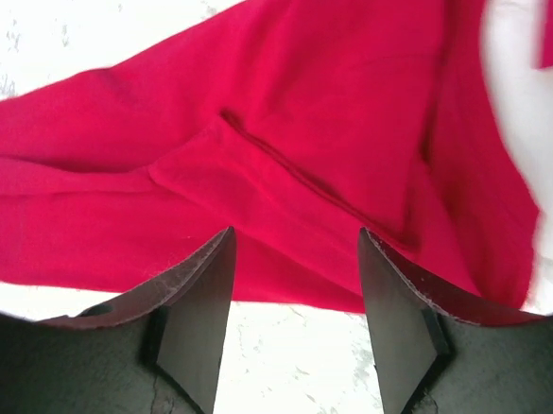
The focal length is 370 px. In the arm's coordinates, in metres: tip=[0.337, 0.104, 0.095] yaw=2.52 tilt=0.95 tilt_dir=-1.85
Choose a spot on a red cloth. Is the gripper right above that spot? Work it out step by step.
Red cloth: pixel (319, 112)
Where the gripper would land: (344, 226)
Gap right in the image: about -0.018 m
Gap up in the image: about 0.067 m
Image right, in the arm's axes = (cos(yaw), sin(yaw)) = (cos(2.52), sin(2.52)) = (-0.813, 0.582)
Image up, in the arm's axes = (-sin(yaw), cos(yaw)) = (-0.582, -0.813)
Move = gap right * image right + gap up * image up = -0.018 * (-0.813, 0.582) + 0.067 * (-0.582, -0.813) = (-0.024, -0.065) m
New position = tip + move = (0.337, 0.104) + (-0.024, -0.065) = (0.313, 0.039) m
Distance to move = sqrt((-0.024)^2 + (-0.065)^2) = 0.069 m
Lined up (within 0.02 m)? 0.069 >= 0.02, so no
